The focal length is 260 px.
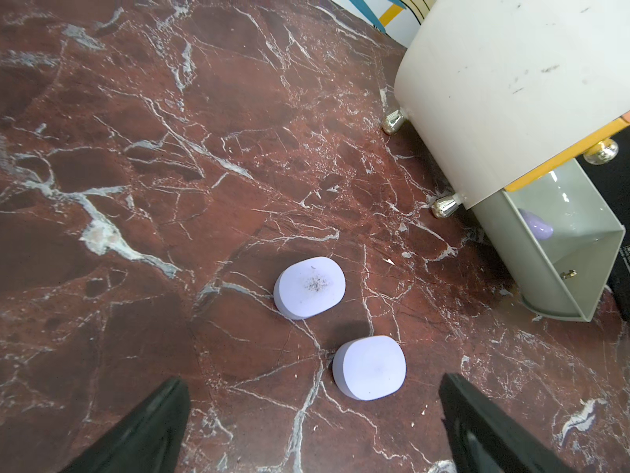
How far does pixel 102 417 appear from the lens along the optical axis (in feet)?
0.51

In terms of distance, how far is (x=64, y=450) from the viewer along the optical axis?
143 millimetres

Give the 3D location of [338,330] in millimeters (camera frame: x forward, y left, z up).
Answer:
(231, -21, -77)

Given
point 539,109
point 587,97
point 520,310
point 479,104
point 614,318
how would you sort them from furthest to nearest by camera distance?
point 614,318, point 520,310, point 479,104, point 539,109, point 587,97

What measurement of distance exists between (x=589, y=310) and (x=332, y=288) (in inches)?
9.48

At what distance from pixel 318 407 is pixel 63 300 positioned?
0.606ft

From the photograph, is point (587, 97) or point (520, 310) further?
point (520, 310)

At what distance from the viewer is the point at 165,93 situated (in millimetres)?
248

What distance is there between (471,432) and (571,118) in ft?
0.68

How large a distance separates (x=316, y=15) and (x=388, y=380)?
46.4 cm

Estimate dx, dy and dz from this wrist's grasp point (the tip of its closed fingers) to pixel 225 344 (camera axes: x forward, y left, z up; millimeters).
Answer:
(97, 65, -23)

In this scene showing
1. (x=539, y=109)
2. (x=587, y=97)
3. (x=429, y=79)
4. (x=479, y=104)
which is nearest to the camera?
(x=587, y=97)

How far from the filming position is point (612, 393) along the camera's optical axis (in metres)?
0.36

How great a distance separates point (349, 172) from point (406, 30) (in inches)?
14.32

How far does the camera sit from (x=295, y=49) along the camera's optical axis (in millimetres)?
349

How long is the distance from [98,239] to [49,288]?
0.124 ft

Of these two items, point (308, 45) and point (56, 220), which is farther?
point (308, 45)

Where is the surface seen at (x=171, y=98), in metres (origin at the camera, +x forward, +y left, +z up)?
(0.248, 0.135, 0.121)

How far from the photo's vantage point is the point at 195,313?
0.629 feet

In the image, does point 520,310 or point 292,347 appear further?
point 520,310

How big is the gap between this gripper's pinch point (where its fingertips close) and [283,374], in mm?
118

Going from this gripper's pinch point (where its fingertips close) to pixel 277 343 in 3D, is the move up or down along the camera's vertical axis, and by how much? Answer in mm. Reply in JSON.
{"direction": "down", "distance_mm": 28}

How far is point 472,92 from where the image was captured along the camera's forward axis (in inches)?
9.13

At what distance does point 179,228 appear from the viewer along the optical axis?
209 millimetres

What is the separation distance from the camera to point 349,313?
242 millimetres

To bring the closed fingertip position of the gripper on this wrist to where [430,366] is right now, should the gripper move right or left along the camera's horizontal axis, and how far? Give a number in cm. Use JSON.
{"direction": "right", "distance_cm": 11.1}

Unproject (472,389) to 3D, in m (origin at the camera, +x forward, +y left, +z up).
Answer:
(0.083, -0.049, -0.045)
